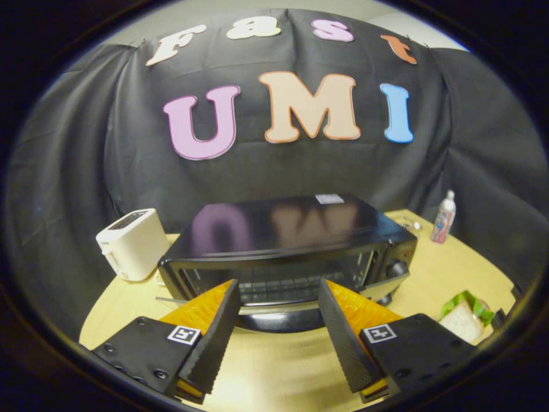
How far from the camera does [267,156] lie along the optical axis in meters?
0.639

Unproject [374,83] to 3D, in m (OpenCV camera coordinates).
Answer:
(0.387, -0.574, 0.512)

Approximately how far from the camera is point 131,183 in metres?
0.658

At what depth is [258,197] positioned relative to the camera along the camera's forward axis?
27.53 inches

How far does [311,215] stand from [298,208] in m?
0.041

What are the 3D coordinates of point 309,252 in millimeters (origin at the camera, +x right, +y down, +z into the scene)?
(35, 53, 180)

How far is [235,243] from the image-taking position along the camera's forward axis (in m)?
0.207

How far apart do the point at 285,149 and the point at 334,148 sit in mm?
180

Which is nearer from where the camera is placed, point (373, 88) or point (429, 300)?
point (429, 300)

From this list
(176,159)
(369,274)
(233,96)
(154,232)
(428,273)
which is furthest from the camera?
(176,159)

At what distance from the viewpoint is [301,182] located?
67.9 cm

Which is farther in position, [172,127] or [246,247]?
[172,127]

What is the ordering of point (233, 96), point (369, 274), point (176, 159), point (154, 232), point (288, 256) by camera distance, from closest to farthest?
point (288, 256)
point (369, 274)
point (154, 232)
point (233, 96)
point (176, 159)

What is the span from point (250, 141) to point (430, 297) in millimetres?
725

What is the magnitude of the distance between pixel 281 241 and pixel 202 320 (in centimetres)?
13.8

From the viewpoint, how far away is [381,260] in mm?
195

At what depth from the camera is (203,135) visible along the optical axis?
60.9 cm

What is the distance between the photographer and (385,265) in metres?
0.197

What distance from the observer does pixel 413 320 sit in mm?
56

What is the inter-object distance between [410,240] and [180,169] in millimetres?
742

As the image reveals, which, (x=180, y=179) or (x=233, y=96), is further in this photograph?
(x=180, y=179)

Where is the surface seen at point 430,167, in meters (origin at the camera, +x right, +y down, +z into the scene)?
(0.741, -0.222, 0.647)

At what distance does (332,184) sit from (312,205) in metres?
0.408
